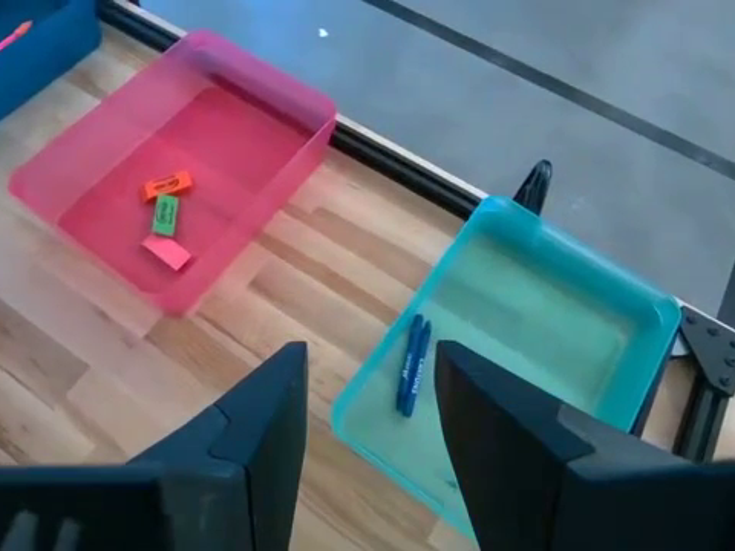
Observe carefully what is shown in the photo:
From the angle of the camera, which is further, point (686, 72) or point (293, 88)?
point (686, 72)

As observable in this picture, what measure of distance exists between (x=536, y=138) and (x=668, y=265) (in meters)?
0.604

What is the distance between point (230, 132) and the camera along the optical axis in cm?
53.6

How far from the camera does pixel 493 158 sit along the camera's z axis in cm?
175.3

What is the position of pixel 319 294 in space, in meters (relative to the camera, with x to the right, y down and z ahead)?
(-0.046, 0.018, 0.465)

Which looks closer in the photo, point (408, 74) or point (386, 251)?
point (386, 251)

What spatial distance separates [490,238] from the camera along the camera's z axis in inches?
19.76

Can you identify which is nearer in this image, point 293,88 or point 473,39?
point 293,88

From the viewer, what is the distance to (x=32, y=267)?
1.450 feet

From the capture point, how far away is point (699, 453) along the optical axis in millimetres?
423

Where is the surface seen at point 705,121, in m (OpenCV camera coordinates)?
(1.265, -0.579, 1.946)

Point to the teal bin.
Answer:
[504,352]

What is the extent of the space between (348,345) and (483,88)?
1705 millimetres

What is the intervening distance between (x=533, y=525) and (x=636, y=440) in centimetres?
1.8

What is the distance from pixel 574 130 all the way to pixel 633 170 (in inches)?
9.60

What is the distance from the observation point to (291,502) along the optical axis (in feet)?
0.282

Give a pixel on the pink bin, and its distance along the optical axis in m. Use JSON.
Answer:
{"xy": [176, 169], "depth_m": 0.508}

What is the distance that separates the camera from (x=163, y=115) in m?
0.524

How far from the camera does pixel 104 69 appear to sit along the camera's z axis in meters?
0.557
